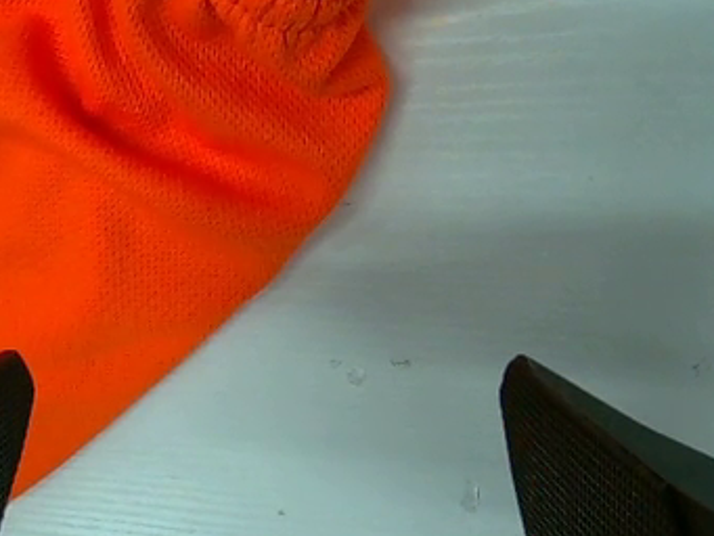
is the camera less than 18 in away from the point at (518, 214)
yes
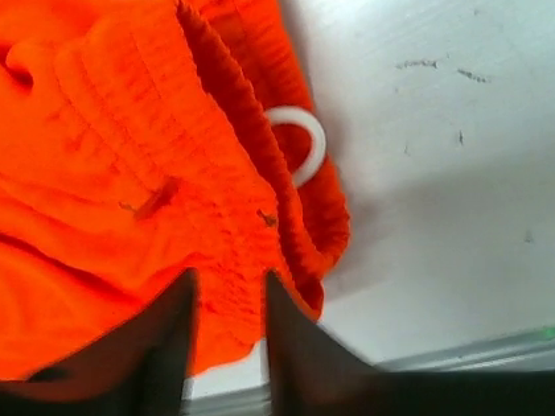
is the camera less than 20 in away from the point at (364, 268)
yes
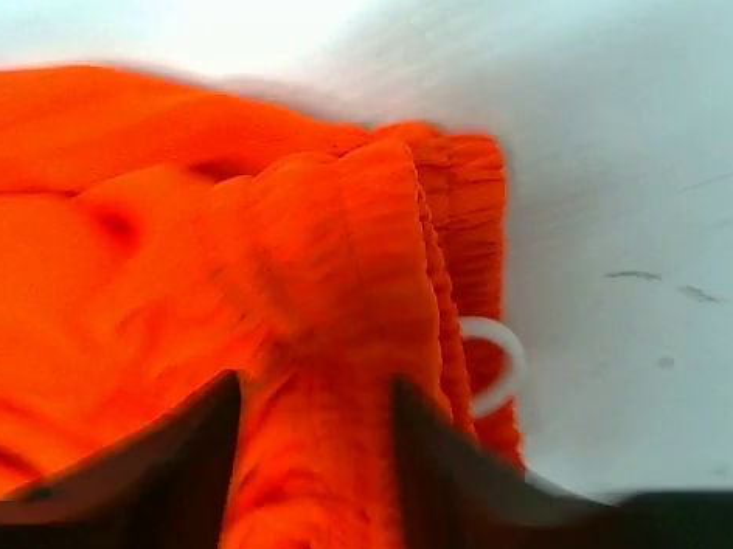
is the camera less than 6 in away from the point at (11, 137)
no
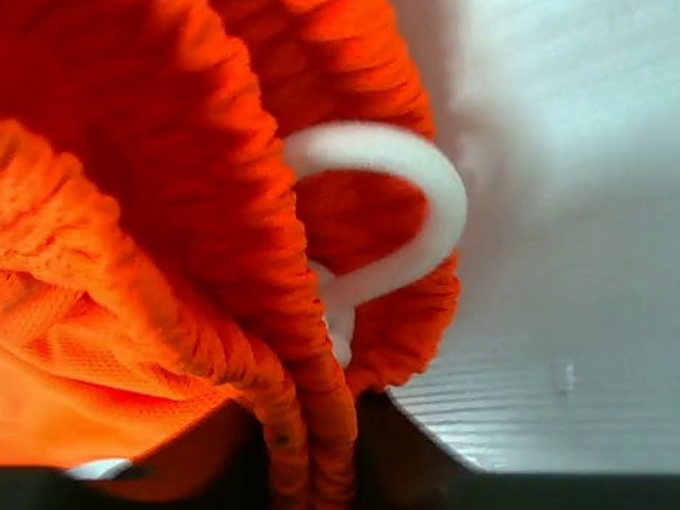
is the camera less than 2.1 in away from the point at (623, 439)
no
